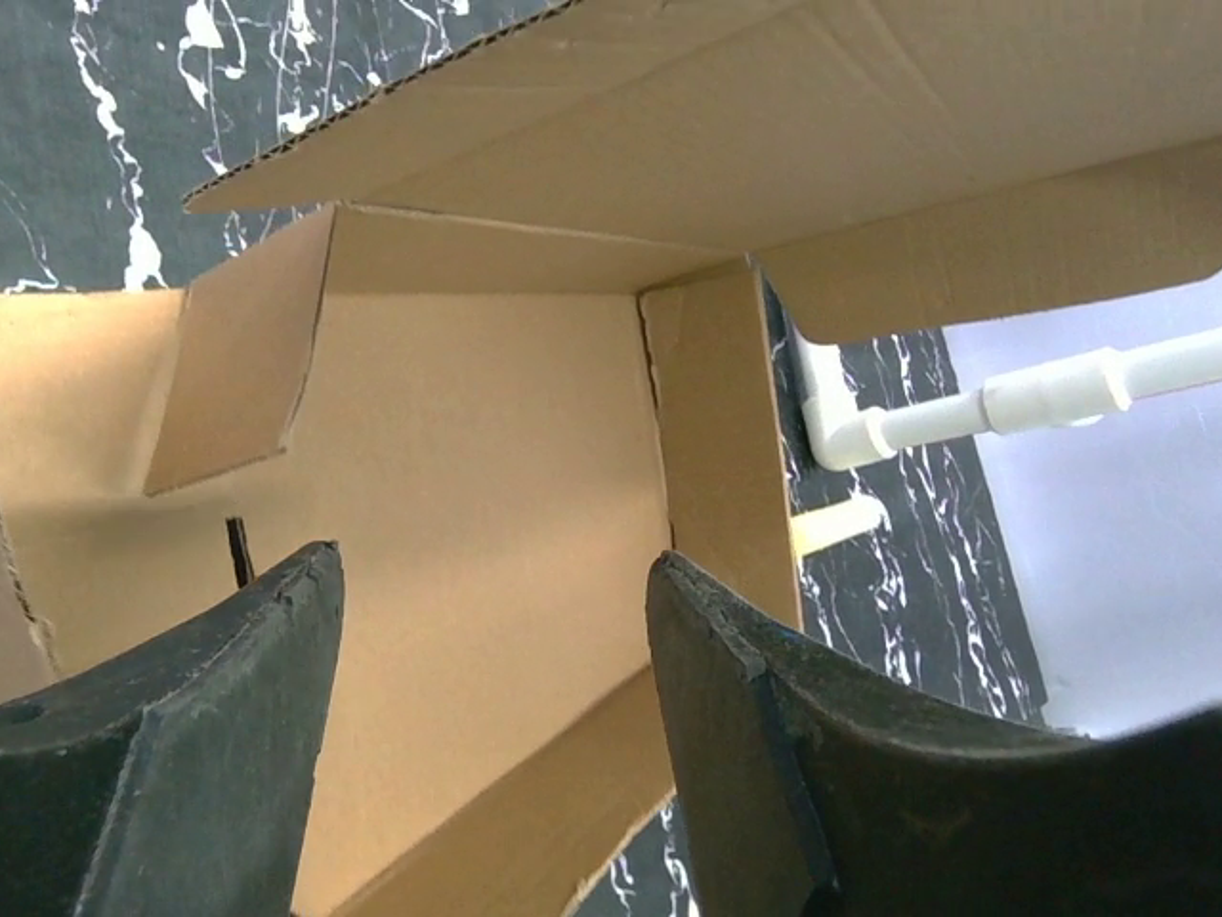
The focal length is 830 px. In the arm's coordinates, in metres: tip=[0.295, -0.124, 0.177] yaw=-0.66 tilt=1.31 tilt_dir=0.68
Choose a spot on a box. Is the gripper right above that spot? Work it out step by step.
Box: at (455, 386)
Where the gripper would land: (176, 651)
Gap right in the picture ≈ 0.067 m
Gap up in the picture ≈ 0.093 m
Picture right, in the arm's axes = (cos(yaw), sin(yaw)) = (cos(-0.66), sin(-0.66)) = (0.790, -0.613)
Picture up, in the arm's axes = (-sin(yaw), cos(yaw)) = (0.613, 0.790)
Move = gap right * picture right + gap up * picture up = 0.067 * (0.790, -0.613) + 0.093 * (0.613, 0.790) = (0.110, 0.032) m
Target = tip + move = (0.295, -0.124) + (0.110, 0.032) = (0.405, -0.092) m
Distance to move = sqrt(0.110^2 + 0.032^2) = 0.115 m
Lined up (within 0.02 m)? 0.115 >= 0.02, so no
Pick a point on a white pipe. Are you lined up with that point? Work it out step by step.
White pipe: at (1062, 392)
Where the gripper would land: (176, 651)
Gap right in the picture ≈ 0.394 m
Gap up in the picture ≈ 0.151 m
Picture right, in the arm's axes = (cos(yaw), sin(yaw)) = (cos(-0.66), sin(-0.66)) = (0.790, -0.613)
Picture up, in the arm's axes = (-sin(yaw), cos(yaw)) = (0.613, 0.790)
Move = gap right * picture right + gap up * picture up = 0.394 * (0.790, -0.613) + 0.151 * (0.613, 0.790) = (0.404, -0.122) m
Target = tip + move = (0.295, -0.124) + (0.404, -0.122) = (0.699, -0.246) m
Distance to move = sqrt(0.404^2 + (-0.122)^2) = 0.422 m
Lined up (within 0.02 m)? 0.422 >= 0.02, so no
